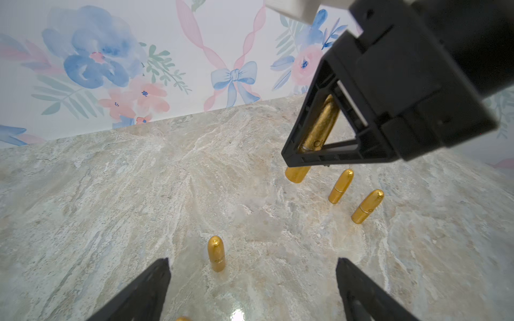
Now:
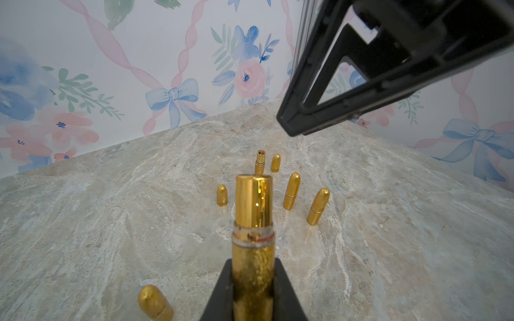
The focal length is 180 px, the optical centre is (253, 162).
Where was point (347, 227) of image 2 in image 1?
[393, 234]
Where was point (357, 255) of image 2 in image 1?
[401, 263]
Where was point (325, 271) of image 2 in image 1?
[365, 268]
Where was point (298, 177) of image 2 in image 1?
[351, 174]
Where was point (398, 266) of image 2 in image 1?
[448, 285]
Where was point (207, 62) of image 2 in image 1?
[269, 46]
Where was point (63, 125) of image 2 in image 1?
[146, 94]
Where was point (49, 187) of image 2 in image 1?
[134, 143]
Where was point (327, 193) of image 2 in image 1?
[381, 195]
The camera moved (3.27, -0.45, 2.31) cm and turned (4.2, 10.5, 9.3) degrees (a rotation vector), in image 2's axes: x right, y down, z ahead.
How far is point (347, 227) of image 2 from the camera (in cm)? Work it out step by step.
Same point in image 1: (393, 234)
Lens distortion: small
With the camera's turn undone = (393, 234) rotated by (-4.2, -10.5, -9.3) degrees = (358, 221)
Parallax in x = 358 - 347 = 11 px
Pixels from centre = 358 - 253 = 105 px
Depth = (focal length · move right - pixels from centre · move ahead) / parallax = (180 · 3.27 - 105 · 2.31) / 11 = (588.6 - 242.55) / 11 = 346.05 / 11 = 31.5 cm
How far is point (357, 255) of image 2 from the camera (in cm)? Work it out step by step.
Same point in image 1: (401, 263)
Lens distortion: small, but non-square pixels can throw off triangulation
Depth ≈ 27.3 cm
